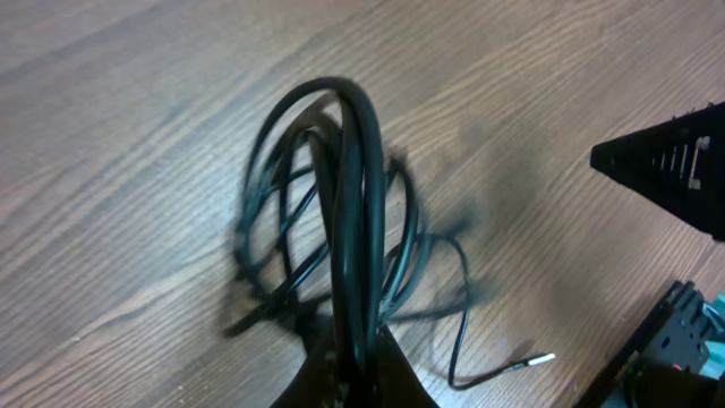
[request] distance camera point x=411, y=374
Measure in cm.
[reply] 6.4 cm.
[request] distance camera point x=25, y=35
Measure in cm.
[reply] 31.2 cm.
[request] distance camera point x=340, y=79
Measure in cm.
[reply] 36.6 cm.
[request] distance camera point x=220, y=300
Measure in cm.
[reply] 32.1 cm.
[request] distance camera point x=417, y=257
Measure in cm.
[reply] 37.7 cm.
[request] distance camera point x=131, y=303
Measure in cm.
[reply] 30.3 cm.
